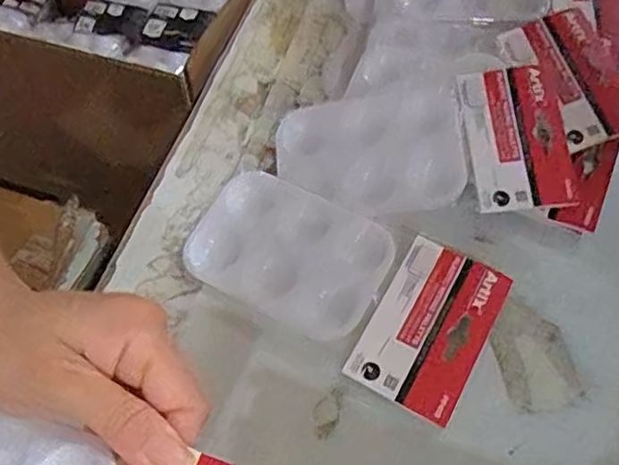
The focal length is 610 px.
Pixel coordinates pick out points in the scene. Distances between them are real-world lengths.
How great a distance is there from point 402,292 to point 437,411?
0.234ft

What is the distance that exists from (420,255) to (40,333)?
230 mm

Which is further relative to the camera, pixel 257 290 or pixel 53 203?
pixel 53 203

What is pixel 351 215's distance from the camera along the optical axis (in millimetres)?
395

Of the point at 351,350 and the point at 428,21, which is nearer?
the point at 351,350

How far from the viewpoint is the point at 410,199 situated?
39.9 centimetres

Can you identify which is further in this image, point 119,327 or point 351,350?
point 351,350

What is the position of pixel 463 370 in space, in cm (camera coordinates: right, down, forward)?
(8.9, 8.0, 35.3)

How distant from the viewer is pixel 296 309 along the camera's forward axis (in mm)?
369

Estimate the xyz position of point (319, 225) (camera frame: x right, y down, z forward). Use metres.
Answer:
(0.007, -0.004, 0.391)

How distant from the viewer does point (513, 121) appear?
40.7 cm

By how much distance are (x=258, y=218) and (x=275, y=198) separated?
18 mm

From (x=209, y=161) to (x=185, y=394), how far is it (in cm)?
25.1

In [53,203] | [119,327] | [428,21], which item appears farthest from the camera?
[53,203]

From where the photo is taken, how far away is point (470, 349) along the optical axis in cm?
35.8

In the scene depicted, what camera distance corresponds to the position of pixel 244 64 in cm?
50.7

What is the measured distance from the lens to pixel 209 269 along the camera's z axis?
0.388 meters

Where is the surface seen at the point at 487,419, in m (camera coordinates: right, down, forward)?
(0.099, 0.104, 0.339)

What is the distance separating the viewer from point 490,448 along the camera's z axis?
13.04 inches

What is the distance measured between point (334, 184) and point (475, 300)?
11.7 centimetres

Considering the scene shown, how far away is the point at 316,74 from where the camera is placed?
0.504 metres

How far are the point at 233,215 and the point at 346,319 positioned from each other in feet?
0.342

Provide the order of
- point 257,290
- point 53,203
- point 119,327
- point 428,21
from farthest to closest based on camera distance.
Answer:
point 53,203
point 428,21
point 257,290
point 119,327
